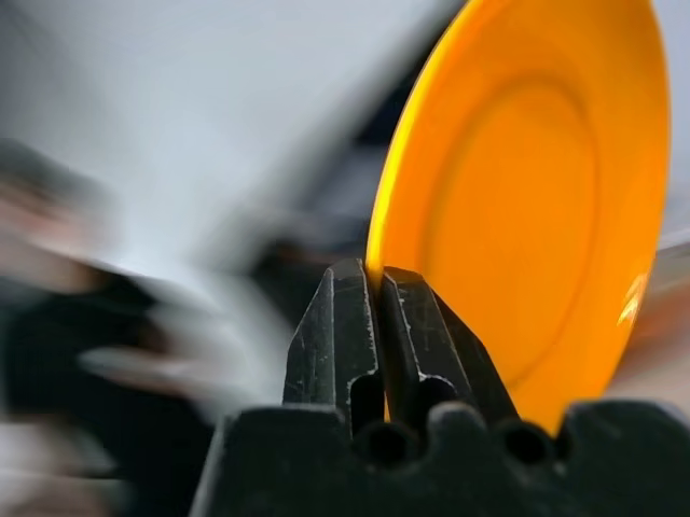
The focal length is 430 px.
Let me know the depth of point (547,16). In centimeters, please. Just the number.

15.3

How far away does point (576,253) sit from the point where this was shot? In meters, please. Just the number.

0.195

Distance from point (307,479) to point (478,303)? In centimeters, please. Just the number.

12.1

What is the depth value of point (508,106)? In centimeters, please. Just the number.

15.6

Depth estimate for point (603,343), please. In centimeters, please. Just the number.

20.6

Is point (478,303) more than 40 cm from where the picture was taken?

nope

